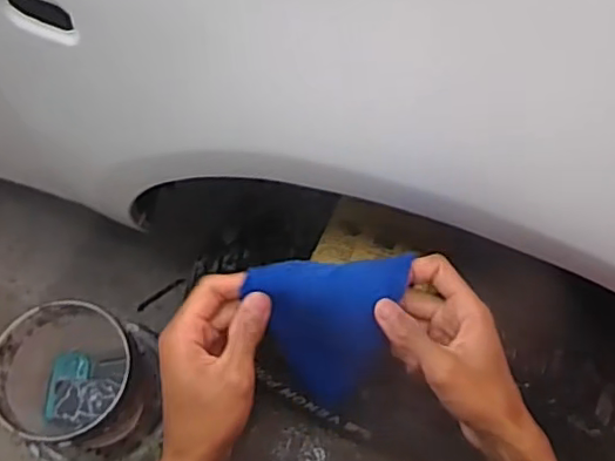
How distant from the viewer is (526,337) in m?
0.822

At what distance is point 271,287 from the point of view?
46.3 cm

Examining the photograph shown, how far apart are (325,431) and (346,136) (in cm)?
110.8

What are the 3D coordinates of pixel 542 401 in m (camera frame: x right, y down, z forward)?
(0.310, 0.225, 0.858)

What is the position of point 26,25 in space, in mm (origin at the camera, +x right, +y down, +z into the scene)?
(-271, -198, 681)

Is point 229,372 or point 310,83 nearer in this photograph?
point 229,372

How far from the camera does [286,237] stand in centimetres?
96.4

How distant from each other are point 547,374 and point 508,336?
0.081 meters

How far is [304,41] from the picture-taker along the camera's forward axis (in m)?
0.618

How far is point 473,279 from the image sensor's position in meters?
0.821

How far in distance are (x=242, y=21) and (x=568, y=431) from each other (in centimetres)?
67.2

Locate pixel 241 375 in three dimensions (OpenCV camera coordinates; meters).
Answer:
(-0.043, 0.097, 0.443)

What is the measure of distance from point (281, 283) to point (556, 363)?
0.520m

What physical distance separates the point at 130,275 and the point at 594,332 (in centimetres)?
119.0

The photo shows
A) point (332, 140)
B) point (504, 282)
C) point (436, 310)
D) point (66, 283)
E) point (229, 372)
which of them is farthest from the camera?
point (66, 283)

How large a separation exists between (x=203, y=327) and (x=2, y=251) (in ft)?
5.179

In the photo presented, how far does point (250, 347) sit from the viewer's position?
457 mm

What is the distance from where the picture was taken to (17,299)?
1742mm

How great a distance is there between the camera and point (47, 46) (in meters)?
0.687

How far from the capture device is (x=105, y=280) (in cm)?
171.0

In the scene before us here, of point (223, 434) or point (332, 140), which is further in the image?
point (332, 140)

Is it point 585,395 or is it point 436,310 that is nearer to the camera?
point 436,310

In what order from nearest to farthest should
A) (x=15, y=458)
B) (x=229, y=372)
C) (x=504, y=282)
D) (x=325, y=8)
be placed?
(x=229, y=372)
(x=325, y=8)
(x=504, y=282)
(x=15, y=458)
